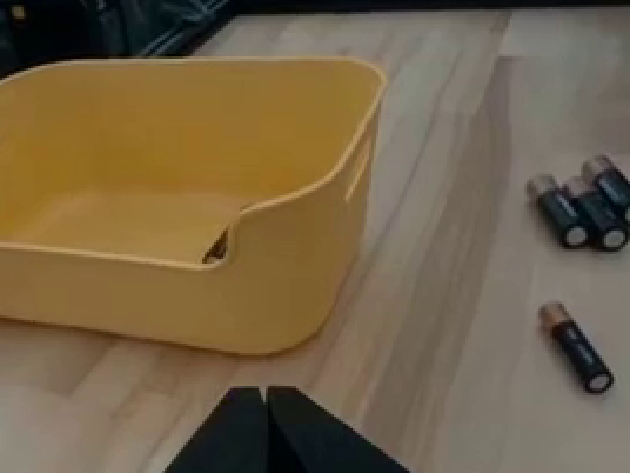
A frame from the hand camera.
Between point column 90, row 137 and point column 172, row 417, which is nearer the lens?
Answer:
point column 172, row 417
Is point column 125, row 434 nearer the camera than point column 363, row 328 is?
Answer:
yep
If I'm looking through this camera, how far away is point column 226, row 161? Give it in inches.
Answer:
15.8 inches
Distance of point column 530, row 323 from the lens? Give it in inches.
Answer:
12.5 inches
